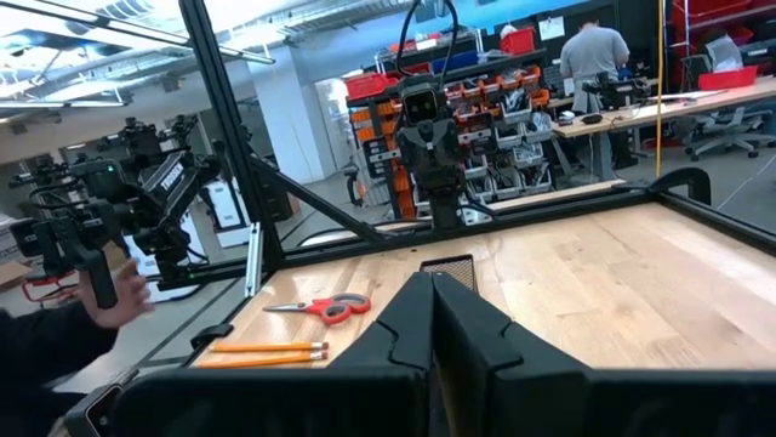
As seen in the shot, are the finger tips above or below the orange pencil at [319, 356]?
above

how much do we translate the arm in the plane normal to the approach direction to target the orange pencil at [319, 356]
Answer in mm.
left: 95, down: 255

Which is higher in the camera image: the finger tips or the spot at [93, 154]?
the spot at [93, 154]

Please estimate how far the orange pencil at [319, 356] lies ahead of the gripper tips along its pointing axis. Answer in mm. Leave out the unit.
275

